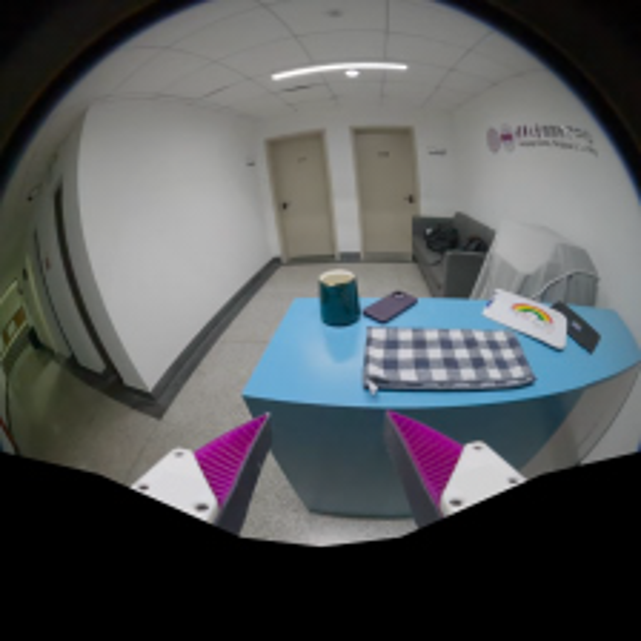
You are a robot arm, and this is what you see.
Could you estimate how far the dark green cup at (339, 296) is from the camera? Roughly is fine. Don't use digits.
Sixty centimetres
Could you estimate how far the blue table at (316, 367) is from the camera? Roughly is fine. Don't use digits.
Fifty-one centimetres
Could you estimate how far the spot at (210, 341) is from the camera? Roughly is fine. Don't use digits.
Two hundred twenty-eight centimetres
Could you estimate how far the spot at (238, 170) is from the camera? Roughly is fine. Don't use digits.
Two hundred eighty-two centimetres
Could you estimate how far the checked blue-and-white towel at (447, 356) is from the camera? Roughly is fine. Don't use digits.
Forty-seven centimetres
Could you estimate how far the spot at (470, 187) is from the camera? Roughly is fine. Don't use digits.
Two hundred fifty-six centimetres
